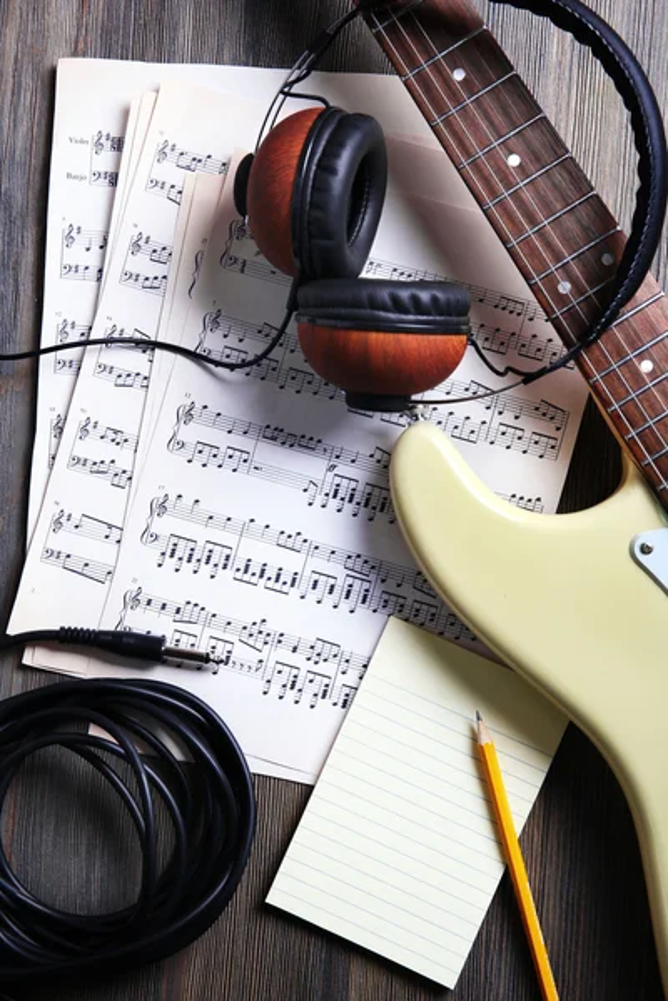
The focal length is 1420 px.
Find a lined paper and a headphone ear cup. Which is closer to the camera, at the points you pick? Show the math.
Lined paper: at (418, 803), depth ≈ 70.8 cm
Headphone ear cup: at (383, 336), depth ≈ 64.1 cm
Compare the depths: 64.1 < 70.8
Closer to the camera: headphone ear cup
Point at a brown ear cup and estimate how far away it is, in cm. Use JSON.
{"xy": [316, 192], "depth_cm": 64.1}
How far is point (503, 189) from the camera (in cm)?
68.8
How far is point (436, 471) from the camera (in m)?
0.69
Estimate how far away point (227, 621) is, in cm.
72.9
